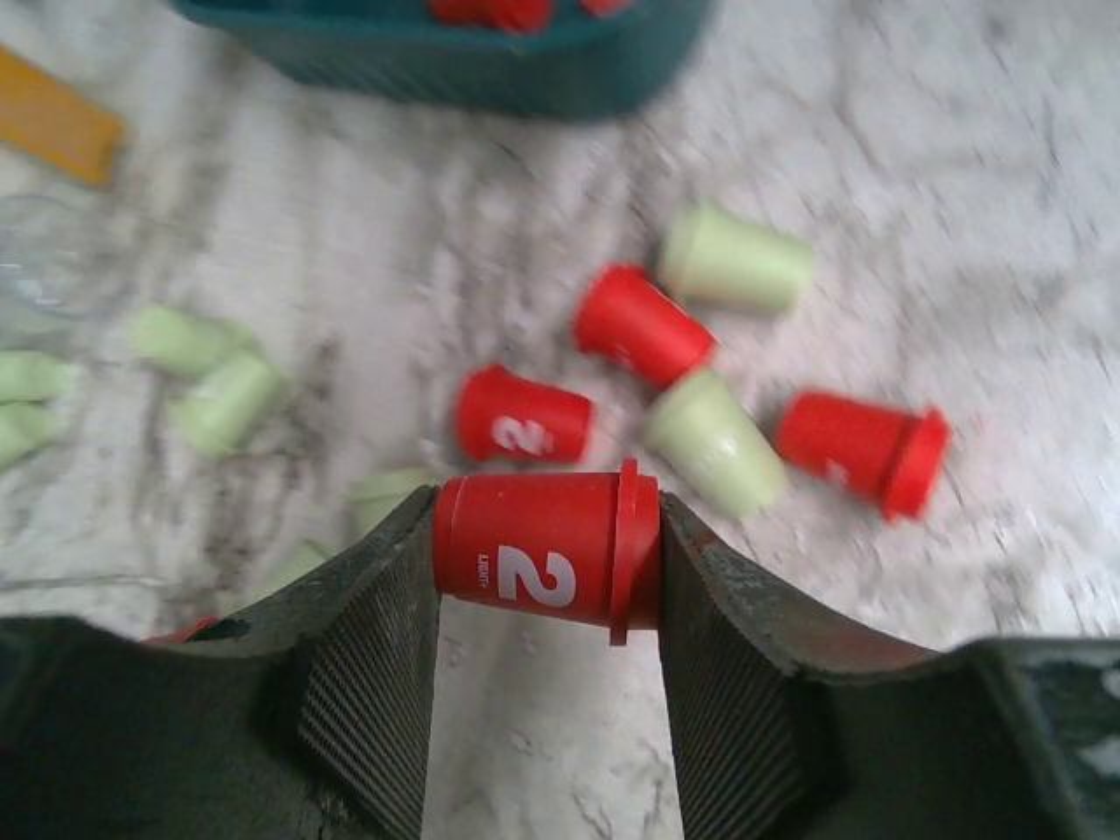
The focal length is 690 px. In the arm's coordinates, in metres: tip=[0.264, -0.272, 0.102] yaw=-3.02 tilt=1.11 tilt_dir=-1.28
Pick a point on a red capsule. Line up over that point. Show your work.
Red capsule: pixel (543, 569)
Going straight down, the gripper lands at: (530, 504)
Error right in the picture ≈ 0.010 m
Error up in the picture ≈ -0.013 m
Picture right, in the arm's axes = (cos(yaw), sin(yaw)) = (cos(-3.02), sin(-3.02)) = (-0.993, -0.121)
Picture up, in the arm's axes = (-sin(yaw), cos(yaw)) = (0.121, -0.993)
Move = error right * picture right + error up * picture up = 0.010 * (-0.993, -0.121) + (-0.013) * (0.121, -0.993) = (-0.012, 0.012) m
Goal = tip + move = (0.264, -0.272) + (-0.012, 0.012) = (0.252, -0.260) m
Length of the move = sqrt((-0.012)^2 + 0.012^2) = 0.017 m
Lined up to begin with (within 0.02 m)? 0.017 < 0.02, so yes
